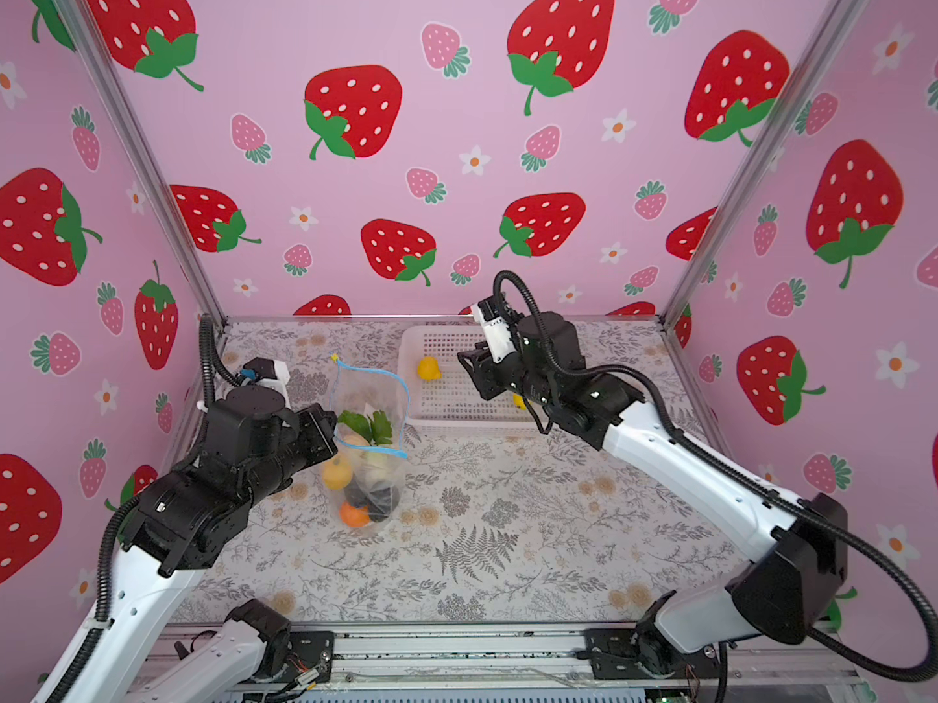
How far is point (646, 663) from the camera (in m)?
0.722
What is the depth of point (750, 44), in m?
0.797
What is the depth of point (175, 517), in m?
0.416
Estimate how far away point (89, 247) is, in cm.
79.2
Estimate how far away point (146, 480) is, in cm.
96.3
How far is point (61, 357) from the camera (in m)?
0.733
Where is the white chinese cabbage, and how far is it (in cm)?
(370, 469), 87.6 cm
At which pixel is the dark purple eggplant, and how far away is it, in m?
(379, 500), 0.805 m
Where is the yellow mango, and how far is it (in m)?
(336, 476), 0.851 m
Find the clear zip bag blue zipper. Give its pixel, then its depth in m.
(375, 409), 0.850 m
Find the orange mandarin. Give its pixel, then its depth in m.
(355, 517), 0.852 m
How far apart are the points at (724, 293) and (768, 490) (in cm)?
75.0
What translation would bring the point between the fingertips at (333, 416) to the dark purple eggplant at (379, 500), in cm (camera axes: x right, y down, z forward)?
5.3, 15.8, 13.7
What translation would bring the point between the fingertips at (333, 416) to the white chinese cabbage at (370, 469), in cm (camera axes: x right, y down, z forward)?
3.1, 12.1, 20.9
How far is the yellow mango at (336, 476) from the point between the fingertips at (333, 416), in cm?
22.6
